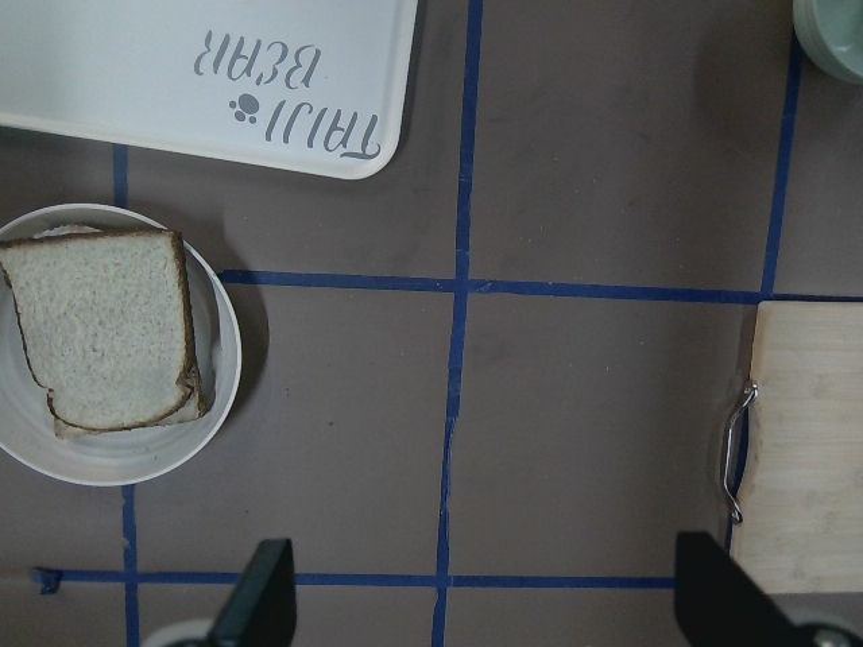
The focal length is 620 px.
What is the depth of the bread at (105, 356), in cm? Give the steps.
Actual size ≈ 14.0 cm
Edges: (88, 234), (116, 428)
Size in the image = √((116 - 88)² + (428 - 234)²) = 196 px
Distance from the camera = focal length · actual size / size in the image = 620 · 14.0 / 196 = 44.3 cm
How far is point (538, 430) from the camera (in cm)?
48.9
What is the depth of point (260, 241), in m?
0.453
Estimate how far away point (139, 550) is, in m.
0.485
